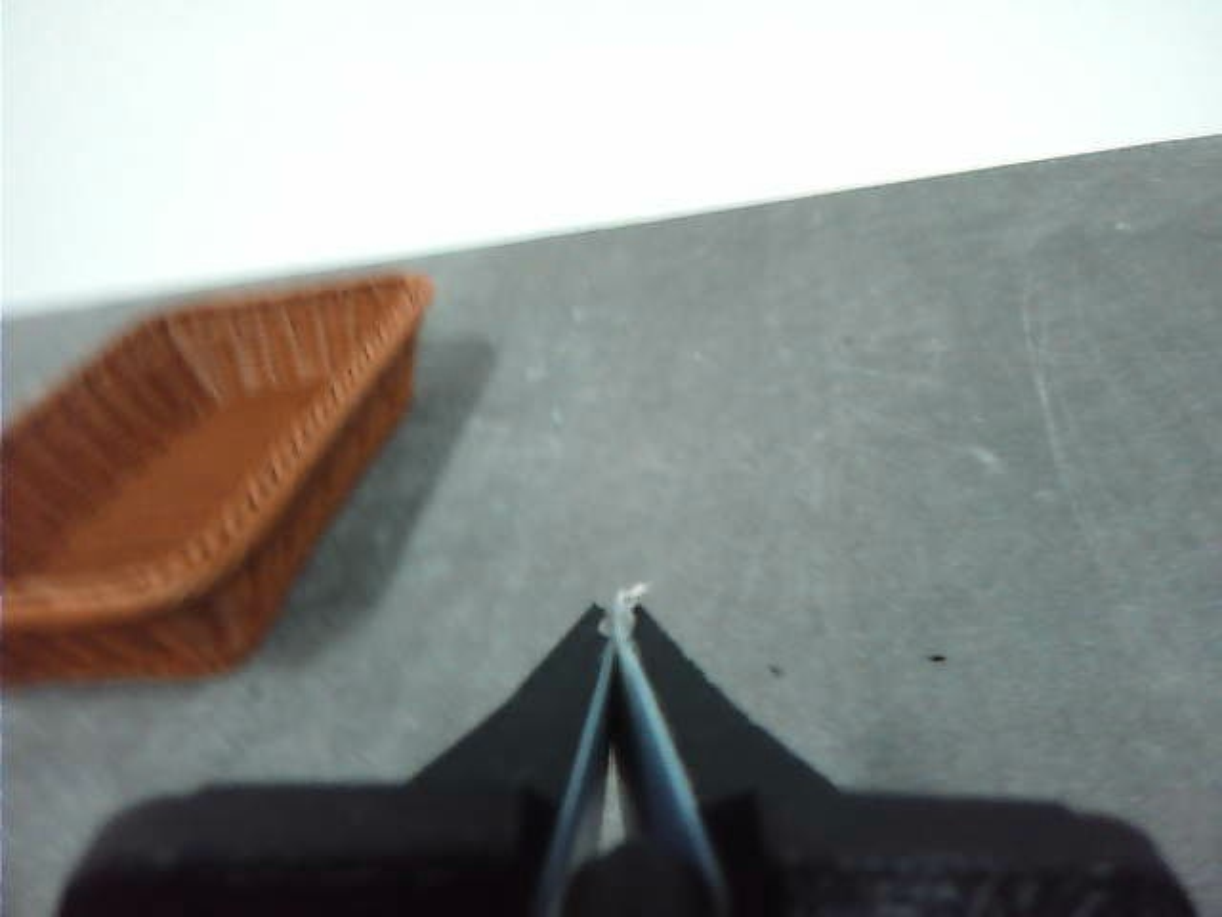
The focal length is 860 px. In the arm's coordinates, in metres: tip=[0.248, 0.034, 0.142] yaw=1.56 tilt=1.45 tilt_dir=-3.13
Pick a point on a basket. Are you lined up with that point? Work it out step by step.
Basket: at (201, 470)
Going straight down, the gripper lands: below the picture
Offset right in the picture ≈ -0.254 m
Offset up in the picture ≈ 0.307 m
Picture right, in the arm's axes = (cos(yaw), sin(yaw)) = (cos(1.56), sin(1.56)) = (0.011, 1.000)
Picture up, in the arm's axes = (-sin(yaw), cos(yaw)) = (-1.000, 0.011)
Move = offset right * picture right + offset up * picture up = -0.254 * (0.011, 1.000) + 0.307 * (-1.000, 0.011) = (-0.310, -0.251) m
New position = tip + move = (0.248, 0.034) + (-0.310, -0.251) = (-0.062, -0.217) m
Distance to move = sqrt((-0.310)^2 + (-0.251)^2) = 0.399 m
Lined up (within 0.02 m)? 0.399 >= 0.02, so no
